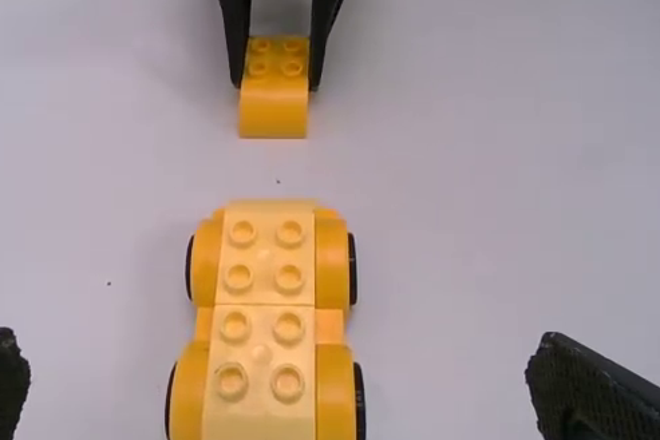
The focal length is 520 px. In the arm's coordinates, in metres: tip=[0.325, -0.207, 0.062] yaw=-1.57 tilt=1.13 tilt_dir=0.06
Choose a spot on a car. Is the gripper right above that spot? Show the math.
Car: pixel (264, 341)
Spot straight below the gripper: (305, 432)
Error right in the image ≈ -0.011 m
Error up in the image ≈ 0.025 m
Image right, in the arm's axes = (cos(yaw), sin(yaw)) = (cos(-1.57), sin(-1.57)) = (0.001, -1.000)
Image up, in the arm's axes = (-sin(yaw), cos(yaw)) = (1.000, 0.001)
Move = error right * image right + error up * image up = -0.011 * (0.001, -1.000) + 0.025 * (1.000, 0.001) = (0.025, 0.011) m
Target = tip + move = (0.325, -0.207) + (0.025, 0.011) = (0.350, -0.196) m
Length of the move = sqrt(0.025^2 + 0.011^2) = 0.027 m
Lined up (within 0.02 m)? 0.027 >= 0.02, so no
